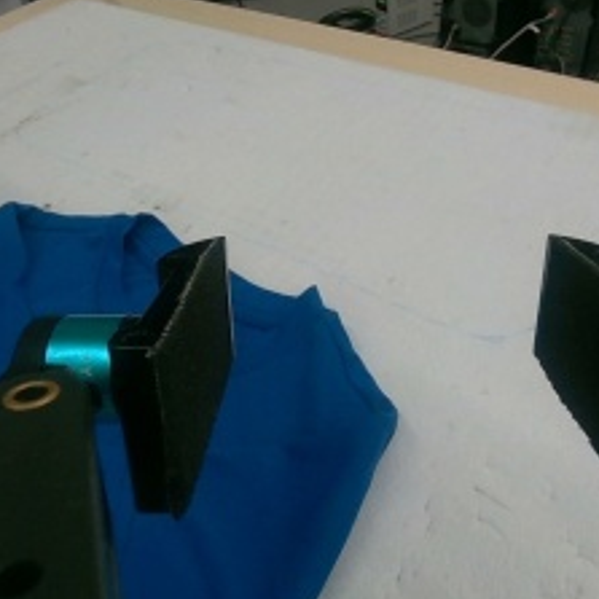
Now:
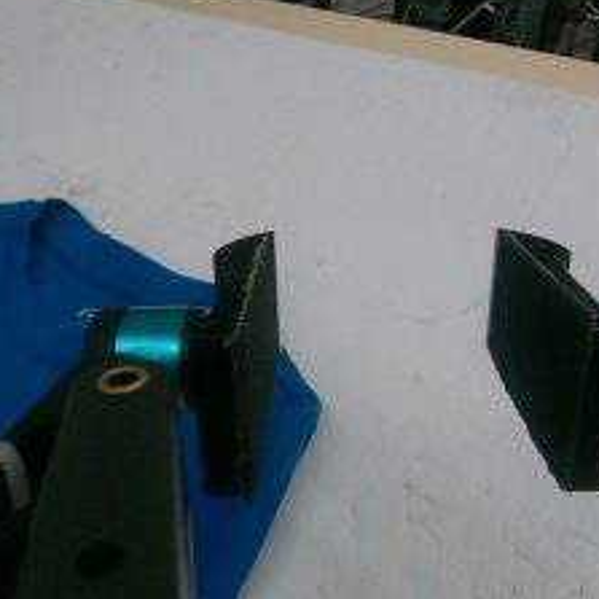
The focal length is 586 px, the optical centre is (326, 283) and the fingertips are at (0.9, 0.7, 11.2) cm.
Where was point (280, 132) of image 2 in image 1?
[348, 156]
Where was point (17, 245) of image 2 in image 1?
[112, 256]
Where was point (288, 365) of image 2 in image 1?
[363, 374]
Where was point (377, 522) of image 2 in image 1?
[450, 521]
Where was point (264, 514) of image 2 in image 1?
[350, 507]
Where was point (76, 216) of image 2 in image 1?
[163, 230]
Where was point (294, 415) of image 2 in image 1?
[373, 419]
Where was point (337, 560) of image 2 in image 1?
[413, 553]
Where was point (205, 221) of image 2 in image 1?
[281, 238]
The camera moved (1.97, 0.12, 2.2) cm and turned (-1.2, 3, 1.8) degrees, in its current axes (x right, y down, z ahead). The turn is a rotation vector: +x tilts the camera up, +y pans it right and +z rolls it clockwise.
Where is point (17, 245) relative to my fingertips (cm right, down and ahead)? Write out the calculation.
Match in image 1: (112, 256)
Lens distortion: small
With the camera's turn undone = (112, 256) rotated by (1.2, -3, -1.8) degrees = (75, 250)
Parallax in x = 75 - 17 = 58 px
Pixels from centre = 75 - 326 = -251 px
Depth = (focal length × move right - pixels from centre × move ahead) / parallax = (586 × 1.97 - (-251) × 2.2) / 58 = (1154.42 - (-552.2)) / 58 = 1706.62 / 58 = 29.4 cm
Right of the camera ≈ -15.7 cm
Down from the camera ≈ -1.9 cm
From the fingertips = (right, down, depth) - fingertips = (-15.7, -1.9, 29.4) - (0.9, 0.7, 11.2) = (-16.6, -2.6, 18.2) cm
Would the fingertips close on that exact spot? no
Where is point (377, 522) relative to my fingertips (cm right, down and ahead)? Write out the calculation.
Match in image 1: (450, 521)
Lens distortion: small
With the camera's turn undone = (450, 521) rotated by (1.2, -3, -1.8) degrees = (424, 501)
Parallax in x = 424 - 377 = 47 px
Pixels from centre = 424 - 326 = 98 px
Depth = (focal length × move right - pixels from centre × move ahead) / parallax = (586 × 1.97 - 98 × 2.2) / 47 = (1154.42 - 215.6) / 47 = 938.82 / 47 = 20.0 cm
Right of the camera = (x - centre x) × depth / focal length = (377 - 326) × 20.0 / 586 = 1.7 cm
Down from the camera = (y - centre y) × depth / focal length = (522 - 283) × 20.0 / 586 = 8.2 cm
From the fingertips = (right, down, depth) - fingertips = (1.7, 8.2, 20.0) - (0.9, 0.7, 11.2) = (0.8, 7.5, 8.8) cm
Would the fingertips close on that exact spot? no
